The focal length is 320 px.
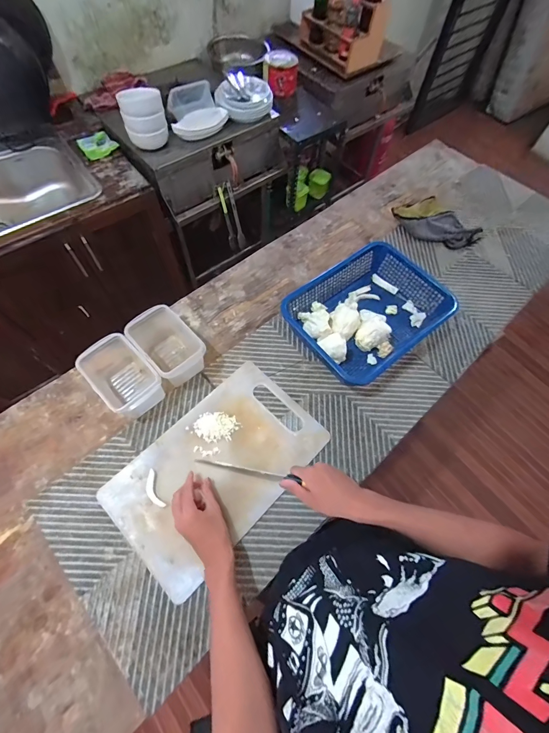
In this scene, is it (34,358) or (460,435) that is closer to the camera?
(34,358)

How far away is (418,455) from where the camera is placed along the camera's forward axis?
5.302 feet

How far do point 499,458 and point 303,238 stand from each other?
154.4 centimetres

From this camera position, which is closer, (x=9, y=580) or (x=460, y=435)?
(x=9, y=580)

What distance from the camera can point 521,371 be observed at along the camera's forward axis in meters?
1.88

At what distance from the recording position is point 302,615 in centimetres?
40.3

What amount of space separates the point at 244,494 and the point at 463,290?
2.538ft

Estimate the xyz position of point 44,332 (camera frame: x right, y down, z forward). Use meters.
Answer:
(-0.949, -0.139, 1.333)

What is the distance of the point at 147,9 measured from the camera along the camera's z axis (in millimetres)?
1240

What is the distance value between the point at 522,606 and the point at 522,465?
181.4 centimetres

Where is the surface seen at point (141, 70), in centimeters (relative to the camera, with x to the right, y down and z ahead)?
(-56.3, -125.1, 136.3)

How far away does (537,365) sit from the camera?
1906 millimetres

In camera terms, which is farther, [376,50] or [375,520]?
[376,50]

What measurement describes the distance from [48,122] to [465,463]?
2.28 m

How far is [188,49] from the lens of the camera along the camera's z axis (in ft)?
4.53

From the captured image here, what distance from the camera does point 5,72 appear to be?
1003 millimetres

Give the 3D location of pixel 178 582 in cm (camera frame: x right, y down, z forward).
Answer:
(-16.2, 36.5, 54.6)

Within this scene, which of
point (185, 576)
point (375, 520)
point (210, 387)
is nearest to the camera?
point (375, 520)

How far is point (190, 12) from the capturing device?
131.2 centimetres

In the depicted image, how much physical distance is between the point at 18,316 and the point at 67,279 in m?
0.23

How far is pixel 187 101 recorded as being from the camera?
1.11 metres

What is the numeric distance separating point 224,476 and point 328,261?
0.62 m

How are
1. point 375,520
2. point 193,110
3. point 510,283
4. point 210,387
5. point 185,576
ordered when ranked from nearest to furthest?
1. point 375,520
2. point 185,576
3. point 210,387
4. point 510,283
5. point 193,110
